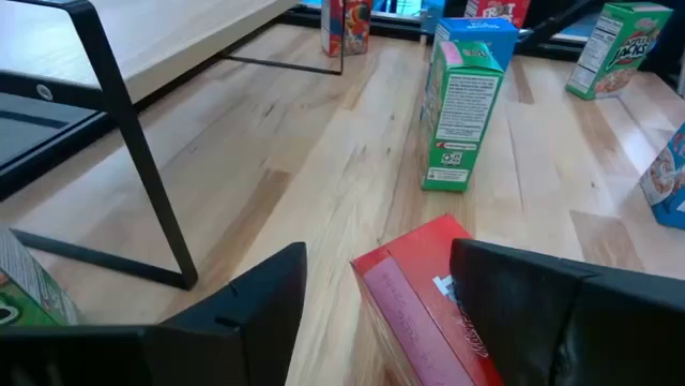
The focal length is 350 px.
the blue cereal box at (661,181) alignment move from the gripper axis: Right: 29.4 cm; down: 4.4 cm.
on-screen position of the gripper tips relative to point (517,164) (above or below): Below.
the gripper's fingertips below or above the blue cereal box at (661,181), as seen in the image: Below.
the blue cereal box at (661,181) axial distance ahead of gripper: 22.1 cm.
